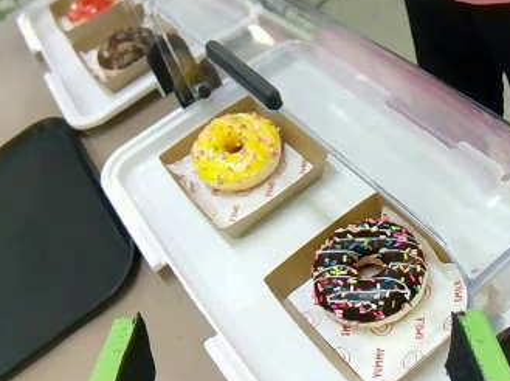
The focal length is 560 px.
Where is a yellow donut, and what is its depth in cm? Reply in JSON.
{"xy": [236, 149], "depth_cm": 58.1}
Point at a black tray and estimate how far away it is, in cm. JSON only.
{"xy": [30, 247], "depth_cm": 57.9}
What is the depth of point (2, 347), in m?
0.494
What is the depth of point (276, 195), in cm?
52.8
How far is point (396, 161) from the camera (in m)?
0.402
